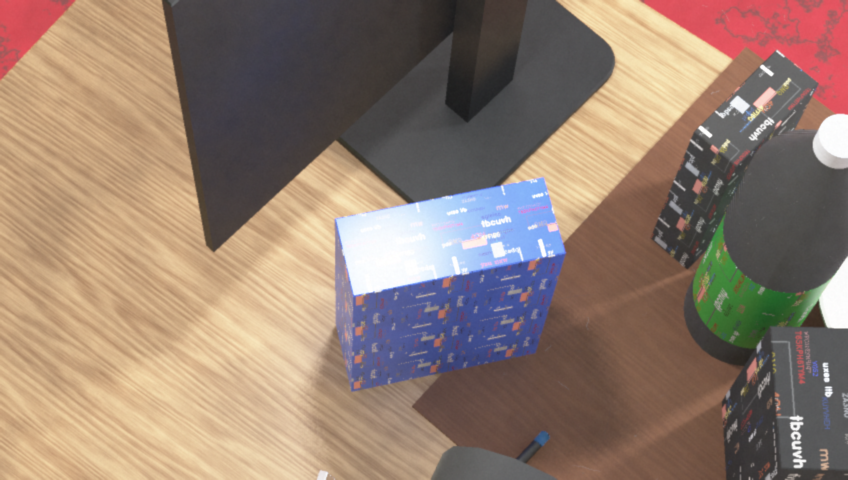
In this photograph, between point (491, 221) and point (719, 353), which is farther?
point (719, 353)

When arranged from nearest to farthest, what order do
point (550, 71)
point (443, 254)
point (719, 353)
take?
point (443, 254)
point (719, 353)
point (550, 71)

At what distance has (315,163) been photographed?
4.668 ft

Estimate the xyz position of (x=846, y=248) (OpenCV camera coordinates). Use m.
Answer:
(0.279, 0.006, 1.168)

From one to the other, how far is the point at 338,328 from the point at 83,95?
295 mm

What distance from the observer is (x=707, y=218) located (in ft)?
4.296

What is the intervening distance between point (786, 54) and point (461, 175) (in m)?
0.996

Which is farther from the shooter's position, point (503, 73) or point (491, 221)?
point (503, 73)

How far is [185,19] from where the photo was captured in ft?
3.167

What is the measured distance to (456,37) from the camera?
133.2 cm

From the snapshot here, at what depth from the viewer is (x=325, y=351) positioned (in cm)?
136.1

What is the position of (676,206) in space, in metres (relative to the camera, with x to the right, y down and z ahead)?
(0.190, -0.025, 1.333)

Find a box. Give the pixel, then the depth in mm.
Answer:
[729,154], 1225 mm

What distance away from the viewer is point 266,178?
1.236 meters

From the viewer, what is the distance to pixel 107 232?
139.2 centimetres

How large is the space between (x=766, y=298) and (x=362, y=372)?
0.980 feet

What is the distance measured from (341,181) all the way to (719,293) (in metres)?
0.322

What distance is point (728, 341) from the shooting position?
1331mm
